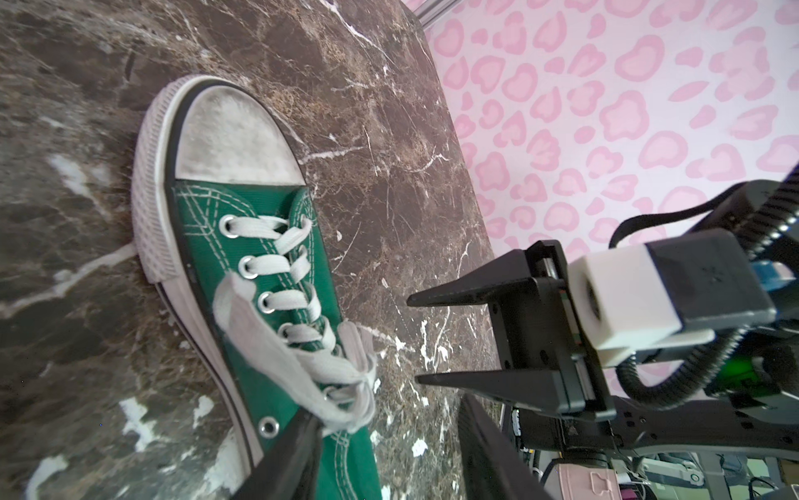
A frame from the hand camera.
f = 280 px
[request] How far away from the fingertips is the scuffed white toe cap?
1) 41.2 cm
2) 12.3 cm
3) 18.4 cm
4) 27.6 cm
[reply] 2)
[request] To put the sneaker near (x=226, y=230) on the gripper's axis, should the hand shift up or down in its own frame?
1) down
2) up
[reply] 2)
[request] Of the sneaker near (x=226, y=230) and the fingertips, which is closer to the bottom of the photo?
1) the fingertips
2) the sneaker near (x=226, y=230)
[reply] 1)
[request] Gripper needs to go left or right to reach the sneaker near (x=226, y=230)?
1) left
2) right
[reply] 1)
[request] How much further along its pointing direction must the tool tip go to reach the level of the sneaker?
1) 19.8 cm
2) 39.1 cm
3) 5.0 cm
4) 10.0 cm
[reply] 3)
